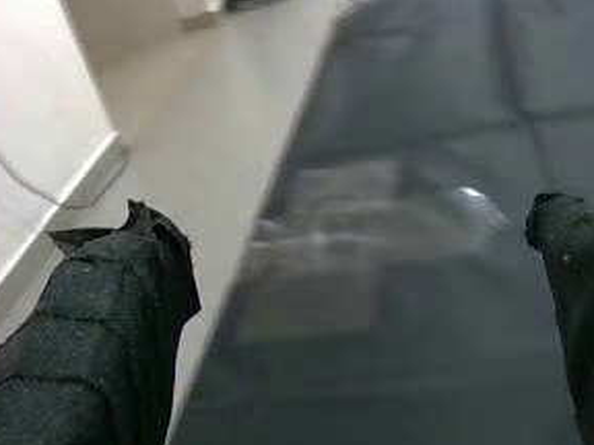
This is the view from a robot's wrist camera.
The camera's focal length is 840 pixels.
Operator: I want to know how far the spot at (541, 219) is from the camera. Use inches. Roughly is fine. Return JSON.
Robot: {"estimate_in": 4}
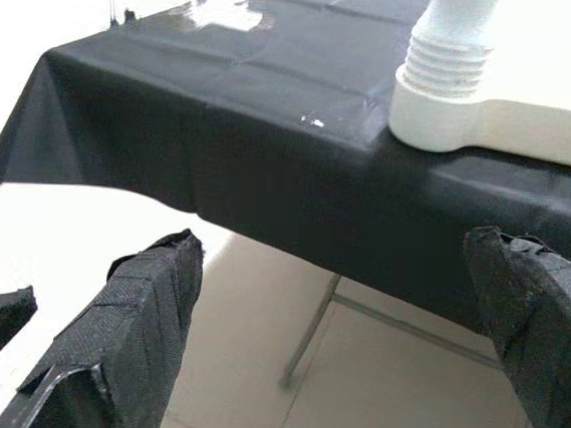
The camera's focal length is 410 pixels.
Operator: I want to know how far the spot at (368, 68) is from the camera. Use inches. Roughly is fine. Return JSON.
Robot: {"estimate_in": 14}
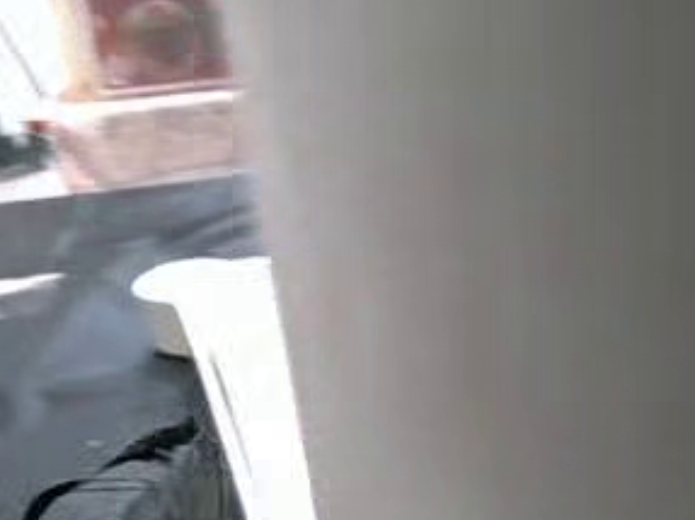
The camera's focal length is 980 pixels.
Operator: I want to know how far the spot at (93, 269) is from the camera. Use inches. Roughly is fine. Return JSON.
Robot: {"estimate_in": 28}
